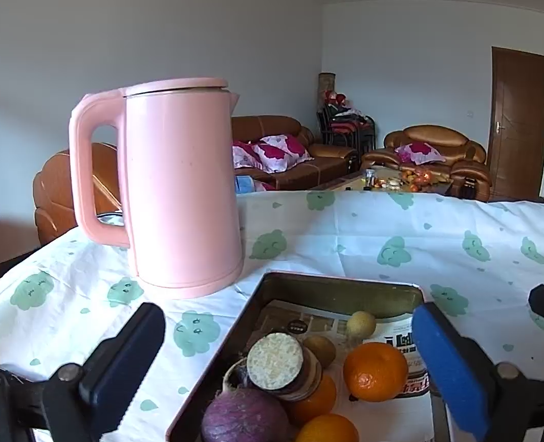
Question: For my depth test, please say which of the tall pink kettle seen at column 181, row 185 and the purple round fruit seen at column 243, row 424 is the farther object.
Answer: the tall pink kettle

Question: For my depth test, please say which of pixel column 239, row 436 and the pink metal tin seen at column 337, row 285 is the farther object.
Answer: the pink metal tin seen at column 337, row 285

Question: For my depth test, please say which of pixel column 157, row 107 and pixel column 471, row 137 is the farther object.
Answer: pixel column 471, row 137

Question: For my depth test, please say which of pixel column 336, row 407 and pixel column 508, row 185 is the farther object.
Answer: pixel column 508, row 185

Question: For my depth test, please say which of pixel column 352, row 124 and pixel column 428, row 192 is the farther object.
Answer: pixel column 352, row 124

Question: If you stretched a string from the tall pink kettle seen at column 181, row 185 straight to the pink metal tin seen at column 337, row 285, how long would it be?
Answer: 17.7 centimeters

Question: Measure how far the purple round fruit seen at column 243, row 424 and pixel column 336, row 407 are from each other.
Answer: 8.6 centimeters

